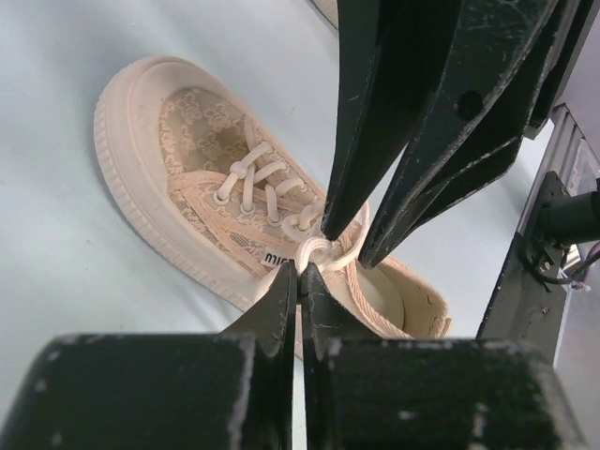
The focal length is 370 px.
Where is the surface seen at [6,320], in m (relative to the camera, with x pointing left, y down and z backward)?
(0.144, 0.045, -0.175)

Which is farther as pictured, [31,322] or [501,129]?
[31,322]

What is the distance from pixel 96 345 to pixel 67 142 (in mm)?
218

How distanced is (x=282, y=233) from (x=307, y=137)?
136 millimetres

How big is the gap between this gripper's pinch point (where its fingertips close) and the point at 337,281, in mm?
55

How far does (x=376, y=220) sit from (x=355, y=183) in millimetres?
22

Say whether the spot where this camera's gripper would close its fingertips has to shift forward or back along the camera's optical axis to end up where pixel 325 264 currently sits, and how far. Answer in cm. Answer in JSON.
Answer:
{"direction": "forward", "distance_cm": 3.7}

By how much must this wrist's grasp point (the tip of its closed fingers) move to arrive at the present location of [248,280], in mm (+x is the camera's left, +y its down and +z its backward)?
(28, 12, -55)

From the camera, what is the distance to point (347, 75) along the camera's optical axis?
13.8cm

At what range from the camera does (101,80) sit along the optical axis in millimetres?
228

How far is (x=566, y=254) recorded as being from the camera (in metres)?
0.493

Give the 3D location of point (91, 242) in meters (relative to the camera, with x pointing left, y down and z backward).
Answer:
(0.118, 0.008, -0.203)

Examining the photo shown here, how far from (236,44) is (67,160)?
0.528 feet

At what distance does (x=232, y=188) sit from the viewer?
200mm

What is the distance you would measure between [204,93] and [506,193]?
418mm

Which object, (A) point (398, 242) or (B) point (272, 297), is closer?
(B) point (272, 297)

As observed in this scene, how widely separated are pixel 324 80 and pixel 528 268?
1.102 ft

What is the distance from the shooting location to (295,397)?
4.19 inches

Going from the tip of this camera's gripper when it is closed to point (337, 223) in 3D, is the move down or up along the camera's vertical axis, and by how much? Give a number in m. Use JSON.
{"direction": "up", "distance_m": 0.020}

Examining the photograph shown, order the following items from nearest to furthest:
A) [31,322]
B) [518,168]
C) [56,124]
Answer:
1. [31,322]
2. [56,124]
3. [518,168]

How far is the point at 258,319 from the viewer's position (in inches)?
3.53

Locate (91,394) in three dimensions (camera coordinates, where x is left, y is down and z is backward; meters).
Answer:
(0.019, 0.015, -0.032)

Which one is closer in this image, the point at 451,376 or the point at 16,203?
the point at 451,376

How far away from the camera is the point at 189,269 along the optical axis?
0.708 feet

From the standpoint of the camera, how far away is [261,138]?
0.728ft

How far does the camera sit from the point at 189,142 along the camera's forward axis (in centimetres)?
20.9

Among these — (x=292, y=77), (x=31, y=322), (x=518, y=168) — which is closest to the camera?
(x=31, y=322)
